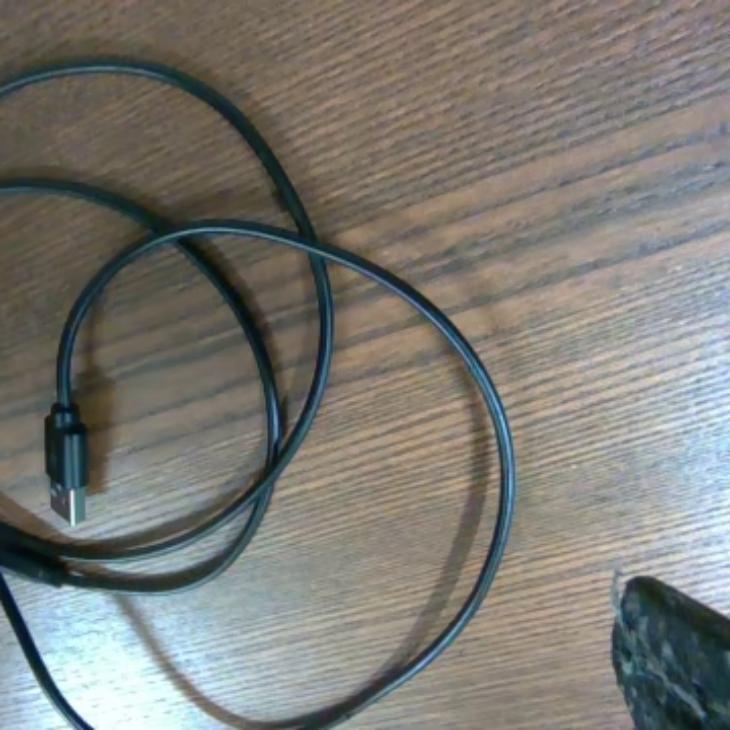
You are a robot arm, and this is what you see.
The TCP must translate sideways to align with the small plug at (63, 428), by 0.066 m left.
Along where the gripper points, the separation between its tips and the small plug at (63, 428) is 0.083 m.
